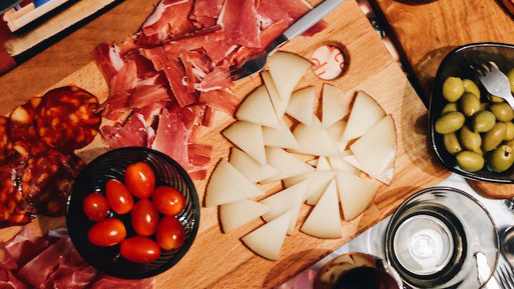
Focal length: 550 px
The picture puts the bowl of cherry tomatoes at (133,213) at a depth of 52.6 cm.
The bowl of green olives at (492,120) and point (499,284) sit about 18.5 cm from each other.
Straight-line distance, the bowl of cherry tomatoes at (133,213) to point (1,262): 14.5 cm.
